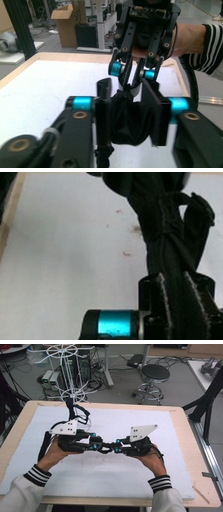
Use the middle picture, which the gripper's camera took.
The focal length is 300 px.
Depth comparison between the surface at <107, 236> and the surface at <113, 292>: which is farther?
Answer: surface at <107, 236>
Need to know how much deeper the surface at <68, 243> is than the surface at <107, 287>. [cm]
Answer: 5.9
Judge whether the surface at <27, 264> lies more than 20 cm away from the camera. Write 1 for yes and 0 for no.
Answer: 1
